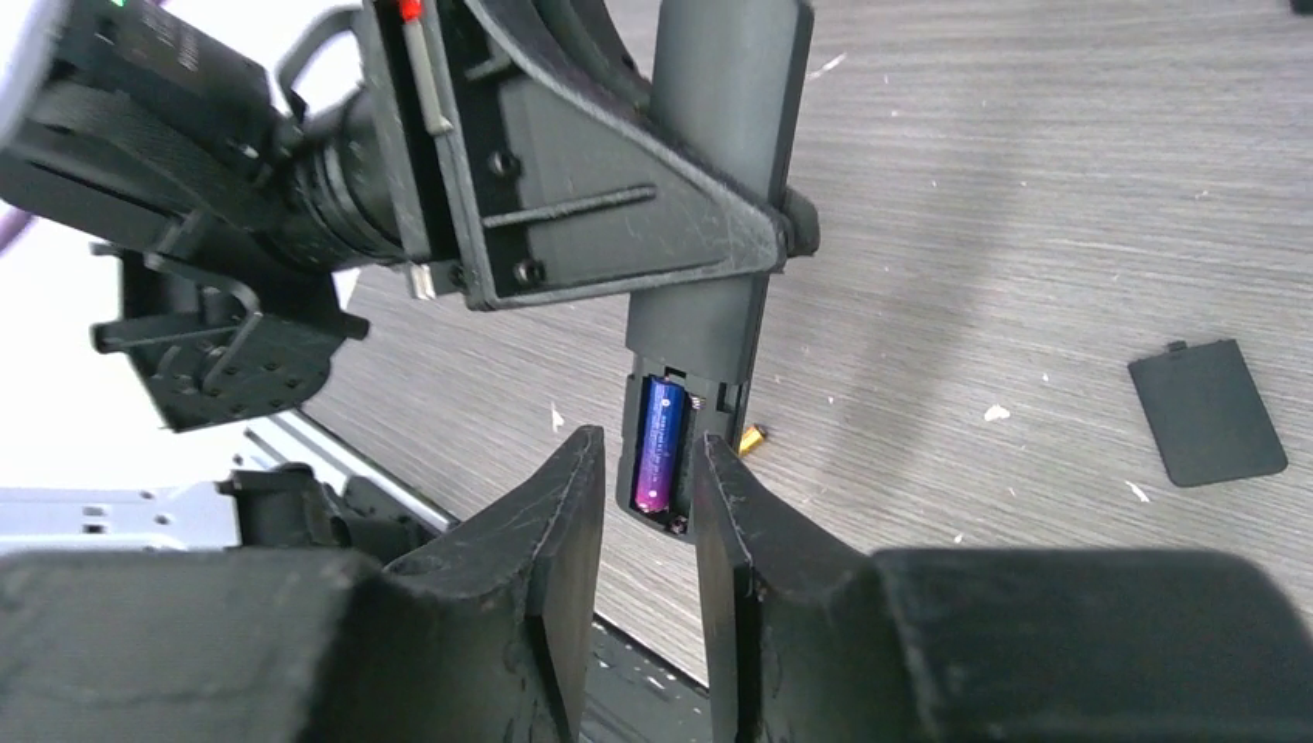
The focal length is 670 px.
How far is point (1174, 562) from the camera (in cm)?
3.5
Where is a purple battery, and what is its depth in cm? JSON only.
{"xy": [658, 441], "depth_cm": 19.5}
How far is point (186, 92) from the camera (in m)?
0.19
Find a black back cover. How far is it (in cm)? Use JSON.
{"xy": [1208, 410], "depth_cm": 27.2}
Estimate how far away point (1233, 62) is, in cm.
30.2
